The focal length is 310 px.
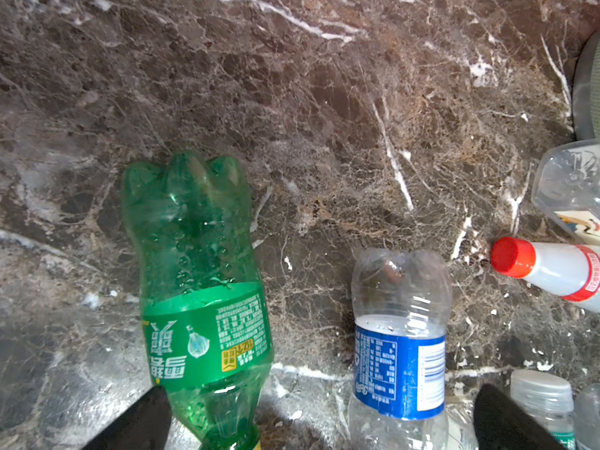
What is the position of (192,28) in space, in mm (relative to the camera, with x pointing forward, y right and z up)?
(206, -69, 119)

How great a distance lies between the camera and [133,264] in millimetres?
191

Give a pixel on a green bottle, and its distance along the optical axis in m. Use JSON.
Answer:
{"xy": [202, 293], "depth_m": 0.144}

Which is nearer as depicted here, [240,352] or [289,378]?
[240,352]

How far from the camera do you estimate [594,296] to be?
0.240 metres

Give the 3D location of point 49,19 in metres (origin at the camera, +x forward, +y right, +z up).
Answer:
(0.185, -0.141, 0.109)

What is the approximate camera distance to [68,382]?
179mm

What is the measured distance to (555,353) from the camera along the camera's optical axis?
28.1 cm

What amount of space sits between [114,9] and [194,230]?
0.146 metres

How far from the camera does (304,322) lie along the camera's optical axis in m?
0.217

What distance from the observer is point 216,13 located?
0.691ft

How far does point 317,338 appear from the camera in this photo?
21.9 centimetres

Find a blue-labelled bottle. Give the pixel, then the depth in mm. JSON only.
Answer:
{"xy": [400, 360], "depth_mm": 173}

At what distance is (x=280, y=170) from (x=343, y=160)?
4.9cm

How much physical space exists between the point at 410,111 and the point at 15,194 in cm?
26.4

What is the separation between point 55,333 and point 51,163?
0.088 meters

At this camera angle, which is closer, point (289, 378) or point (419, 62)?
point (289, 378)

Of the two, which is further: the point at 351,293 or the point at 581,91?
the point at 581,91

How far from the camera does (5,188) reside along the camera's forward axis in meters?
0.176
